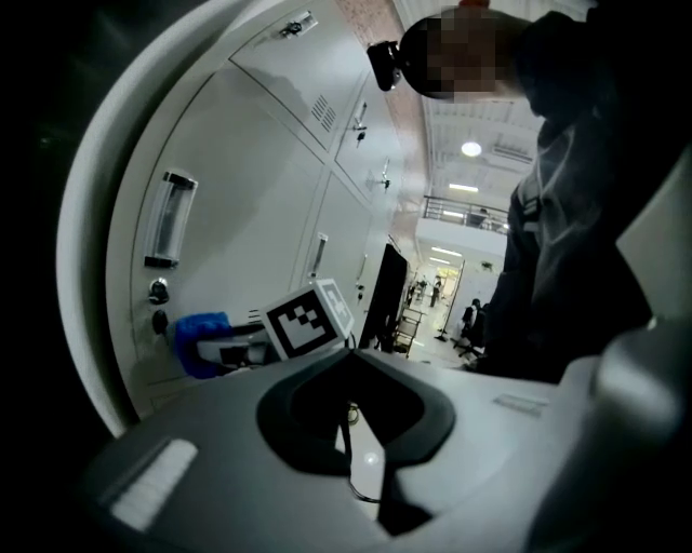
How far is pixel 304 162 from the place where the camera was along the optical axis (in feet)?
0.876

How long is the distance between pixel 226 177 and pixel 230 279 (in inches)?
5.65

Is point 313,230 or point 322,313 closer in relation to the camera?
point 322,313

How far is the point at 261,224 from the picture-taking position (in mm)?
235

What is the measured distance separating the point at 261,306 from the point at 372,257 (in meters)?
0.538

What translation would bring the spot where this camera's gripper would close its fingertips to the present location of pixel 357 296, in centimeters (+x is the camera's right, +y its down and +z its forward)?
(3.1, 3.3, 56.4)

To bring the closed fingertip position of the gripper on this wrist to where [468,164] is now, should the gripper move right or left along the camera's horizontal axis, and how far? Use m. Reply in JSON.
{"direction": "right", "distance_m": 3.145}

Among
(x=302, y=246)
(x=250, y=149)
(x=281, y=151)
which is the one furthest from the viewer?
(x=302, y=246)

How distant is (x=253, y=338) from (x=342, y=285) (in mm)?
393

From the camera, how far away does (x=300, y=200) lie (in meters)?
0.288

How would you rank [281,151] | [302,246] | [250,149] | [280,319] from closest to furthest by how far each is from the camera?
[280,319] < [250,149] < [281,151] < [302,246]

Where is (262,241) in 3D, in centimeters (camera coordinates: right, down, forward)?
(-13.9, -5.6, 24.5)

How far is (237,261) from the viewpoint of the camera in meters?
0.217

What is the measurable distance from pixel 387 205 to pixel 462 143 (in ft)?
14.479

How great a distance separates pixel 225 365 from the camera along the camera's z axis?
0.489 ft

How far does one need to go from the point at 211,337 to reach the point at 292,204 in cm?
24.6

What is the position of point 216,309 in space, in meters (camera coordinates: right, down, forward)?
(-0.194, 0.050, 0.202)

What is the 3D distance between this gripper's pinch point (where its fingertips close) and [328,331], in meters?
0.044

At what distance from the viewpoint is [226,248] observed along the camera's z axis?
7.78 inches

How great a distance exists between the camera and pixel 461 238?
3.519 meters

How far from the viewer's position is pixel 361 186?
1.578 ft

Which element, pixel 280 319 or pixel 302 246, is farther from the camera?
pixel 302 246

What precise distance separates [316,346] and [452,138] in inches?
198.40

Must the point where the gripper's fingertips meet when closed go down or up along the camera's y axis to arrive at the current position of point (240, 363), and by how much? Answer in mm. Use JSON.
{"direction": "down", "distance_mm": 44}

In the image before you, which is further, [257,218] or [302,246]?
[302,246]

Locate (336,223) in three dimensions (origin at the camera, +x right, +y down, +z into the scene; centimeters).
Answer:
(-2.9, -13.8, 41.4)

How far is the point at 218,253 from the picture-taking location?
189 mm
